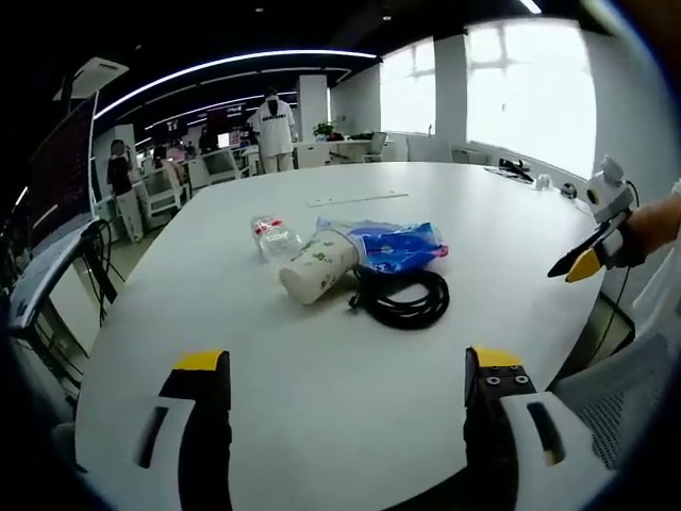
Query: the depth at the surface at (327, 73)?
Result: 4.6 meters.
Query: What's nearer the camera in this picture, the surface at (381, 182) or the surface at (269, 100)?
Result: The surface at (381, 182).
Query: Which has more distance from the camera: the surface at (477, 226) or the surface at (455, 131)?
Result: The surface at (455, 131).
Query: Please tell me the depth of the surface at (418, 71) as seen from the camera.
Result: 2.8 meters.
Query: depth from camera for the surface at (383, 115)
Result: 4.1 meters.
Query: Distance from the surface at (477, 226) to the surface at (383, 115)?
Result: 4.7 meters.
